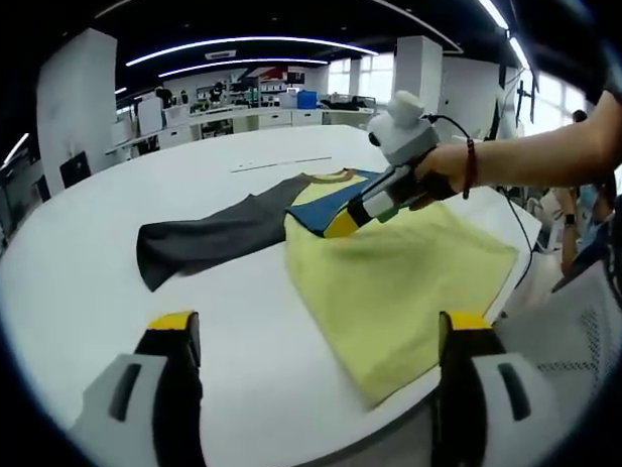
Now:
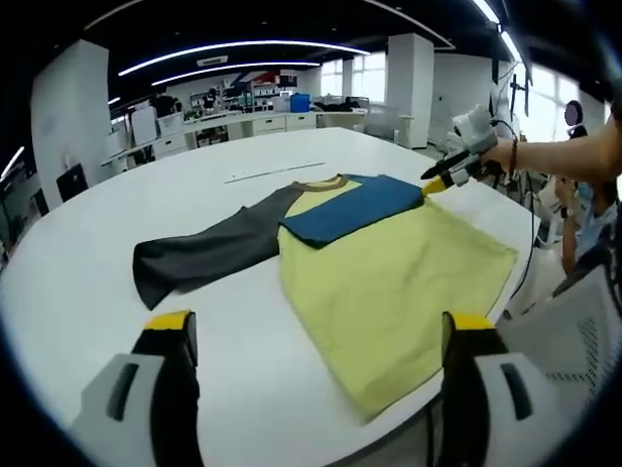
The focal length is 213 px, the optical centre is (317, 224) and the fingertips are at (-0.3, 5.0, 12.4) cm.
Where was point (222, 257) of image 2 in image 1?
[228, 241]
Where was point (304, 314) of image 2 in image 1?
[310, 299]
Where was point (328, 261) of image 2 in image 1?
[333, 250]
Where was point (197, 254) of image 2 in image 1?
[202, 237]
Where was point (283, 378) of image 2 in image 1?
[287, 363]
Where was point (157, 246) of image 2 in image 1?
[162, 229]
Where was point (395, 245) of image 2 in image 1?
[399, 238]
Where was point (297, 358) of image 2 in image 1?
[302, 344]
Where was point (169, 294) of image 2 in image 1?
[173, 275]
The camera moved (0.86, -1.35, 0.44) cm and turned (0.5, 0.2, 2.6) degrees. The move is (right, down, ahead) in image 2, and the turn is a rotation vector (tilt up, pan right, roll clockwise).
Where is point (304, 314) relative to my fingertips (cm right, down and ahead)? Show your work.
Match in image 1: (310, 299)
Lens distortion: too large to triangulate
Depth ≈ 20.9 cm
Right of the camera ≈ -1.3 cm
Down from the camera ≈ 9.4 cm
Offset = (right, down, depth) - fingertips = (-1.3, 9.4, 20.9) - (-0.3, 5.0, 12.4) = (-1.0, 4.4, 8.5) cm
Is that point where the fingertips would close? no
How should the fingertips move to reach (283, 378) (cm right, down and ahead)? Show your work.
Match in image 1: (287, 363)
Lens distortion: too large to triangulate
Depth ≈ 14.9 cm
Right of the camera ≈ -2.9 cm
Down from the camera ≈ 13.5 cm
Offset = (right, down, depth) - fingertips = (-2.9, 13.5, 14.9) - (-0.3, 5.0, 12.4) = (-2.6, 8.5, 2.5) cm
Is that point where the fingertips would close? no
